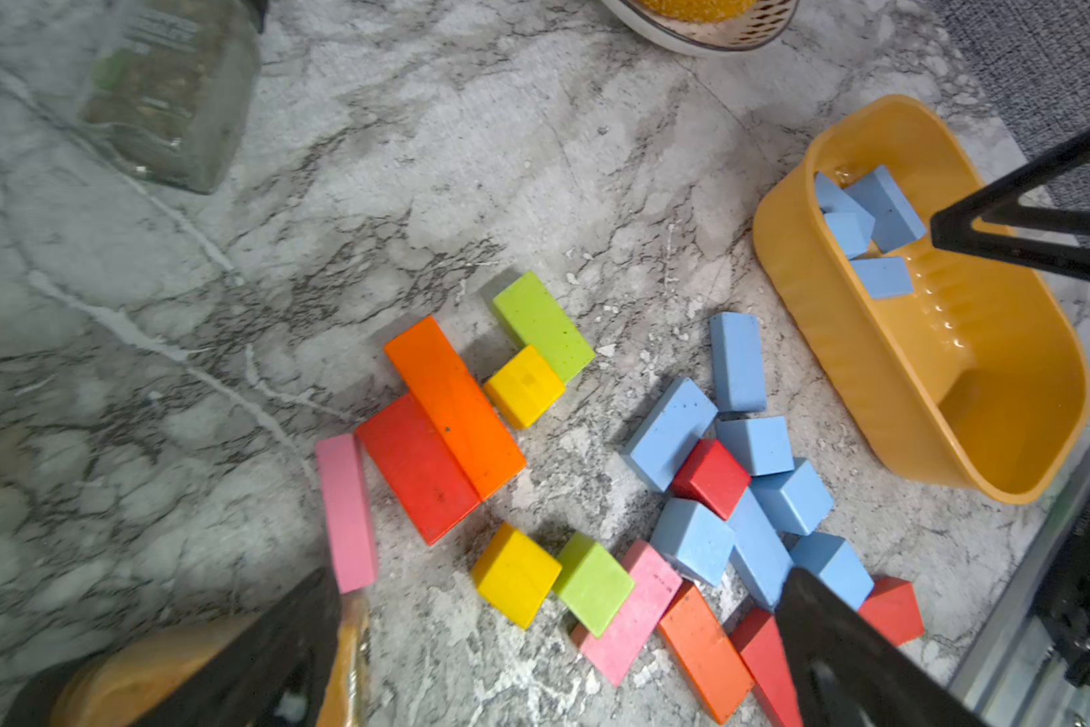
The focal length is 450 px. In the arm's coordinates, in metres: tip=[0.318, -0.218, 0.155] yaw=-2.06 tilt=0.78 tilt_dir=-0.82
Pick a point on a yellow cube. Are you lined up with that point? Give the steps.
Yellow cube: at (517, 570)
Going straight down, the gripper lands at: (464, 516)
Error right in the picture ≈ 0.021 m
Error up in the picture ≈ -0.018 m
Picture right, in the arm's axes = (cos(yaw), sin(yaw)) = (cos(-2.06), sin(-2.06)) = (-0.470, -0.883)
Picture up, in the arm's axes = (-sin(yaw), cos(yaw)) = (0.883, -0.470)
Move = error right * picture right + error up * picture up = 0.021 * (-0.470, -0.883) + (-0.018) * (0.883, -0.470) = (-0.026, -0.010) m
New position = tip + move = (0.318, -0.218) + (-0.026, -0.010) = (0.292, -0.228) m
Distance to move = sqrt((-0.026)^2 + (-0.010)^2) = 0.028 m
Lined up (within 0.02 m)? 0.028 >= 0.02, so no
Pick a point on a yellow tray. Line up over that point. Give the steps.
Yellow tray: at (955, 366)
Going straight down, the gripper lands at: (464, 516)
Error right in the picture ≈ 0.378 m
Error up in the picture ≈ 0.094 m
Picture right, in the arm's axes = (cos(yaw), sin(yaw)) = (cos(-2.06), sin(-2.06)) = (-0.470, -0.883)
Picture up, in the arm's axes = (-sin(yaw), cos(yaw)) = (0.883, -0.470)
Move = error right * picture right + error up * picture up = 0.378 * (-0.470, -0.883) + 0.094 * (0.883, -0.470) = (-0.095, -0.378) m
New position = tip + move = (0.318, -0.218) + (-0.095, -0.378) = (0.223, -0.596) m
Distance to move = sqrt((-0.095)^2 + (-0.378)^2) = 0.390 m
Lined up to begin with (within 0.02 m)? 0.390 >= 0.02, so no
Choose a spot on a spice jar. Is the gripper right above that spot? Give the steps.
Spice jar: at (163, 101)
Going straight down, the gripper lands at: (464, 516)
Error right in the picture ≈ -0.138 m
Error up in the picture ≈ 0.161 m
Picture right, in the arm's axes = (cos(yaw), sin(yaw)) = (cos(-2.06), sin(-2.06)) = (-0.470, -0.883)
Picture up, in the arm's axes = (-sin(yaw), cos(yaw)) = (0.883, -0.470)
Move = error right * picture right + error up * picture up = -0.138 * (-0.470, -0.883) + 0.161 * (0.883, -0.470) = (0.207, 0.046) m
New position = tip + move = (0.318, -0.218) + (0.207, 0.046) = (0.525, -0.172) m
Distance to move = sqrt(0.207^2 + 0.046^2) = 0.212 m
Lined up (within 0.02 m)? 0.212 >= 0.02, so no
